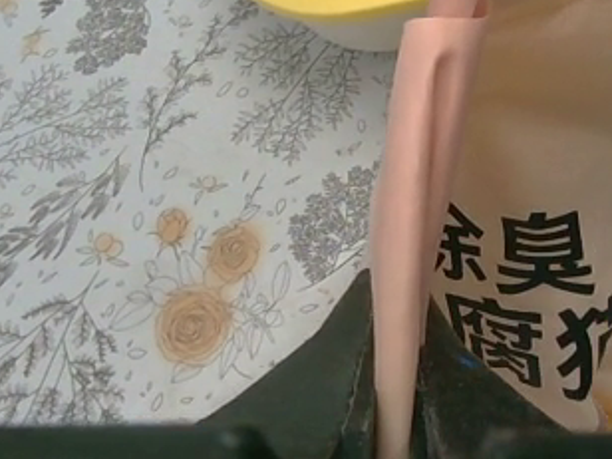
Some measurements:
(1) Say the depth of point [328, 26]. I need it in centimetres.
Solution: About 37.5 cm.
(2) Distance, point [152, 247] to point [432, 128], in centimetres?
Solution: About 33.9 cm.
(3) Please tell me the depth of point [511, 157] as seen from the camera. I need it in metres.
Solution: About 0.138 m.
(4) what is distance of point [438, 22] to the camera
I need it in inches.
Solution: About 3.8 in.
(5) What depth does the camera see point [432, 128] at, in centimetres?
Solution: About 9.6 cm.
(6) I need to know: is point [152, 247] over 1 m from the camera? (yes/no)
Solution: No.
